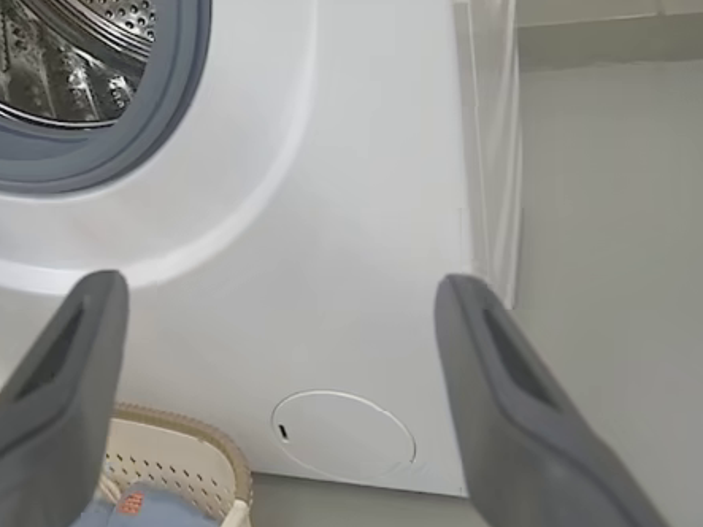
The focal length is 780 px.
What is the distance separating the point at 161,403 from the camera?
596 millimetres

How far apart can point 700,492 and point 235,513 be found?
1.092 feet

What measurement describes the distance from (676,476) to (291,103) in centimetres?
39.7

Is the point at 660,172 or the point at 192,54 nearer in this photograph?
the point at 192,54

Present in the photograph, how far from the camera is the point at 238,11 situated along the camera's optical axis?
0.391 metres

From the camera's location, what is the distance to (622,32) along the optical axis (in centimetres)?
104.4

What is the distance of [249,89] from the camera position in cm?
42.0

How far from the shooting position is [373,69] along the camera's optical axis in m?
0.379

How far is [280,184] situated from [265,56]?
0.074 meters

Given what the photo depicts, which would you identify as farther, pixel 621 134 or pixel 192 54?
pixel 621 134

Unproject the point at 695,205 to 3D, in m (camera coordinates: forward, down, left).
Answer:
(0.837, -0.061, -0.345)

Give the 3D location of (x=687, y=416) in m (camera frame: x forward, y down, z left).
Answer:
(0.645, 0.115, -0.252)

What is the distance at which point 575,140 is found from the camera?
964 mm

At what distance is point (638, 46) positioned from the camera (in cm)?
105.2

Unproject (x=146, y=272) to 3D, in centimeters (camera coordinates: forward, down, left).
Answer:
(51.5, 0.7, 13.9)

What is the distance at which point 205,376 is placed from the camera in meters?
0.561

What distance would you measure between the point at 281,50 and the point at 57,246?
239 mm

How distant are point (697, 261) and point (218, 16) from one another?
0.558 meters

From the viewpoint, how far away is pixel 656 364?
0.689 metres

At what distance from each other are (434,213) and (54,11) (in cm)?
48.4
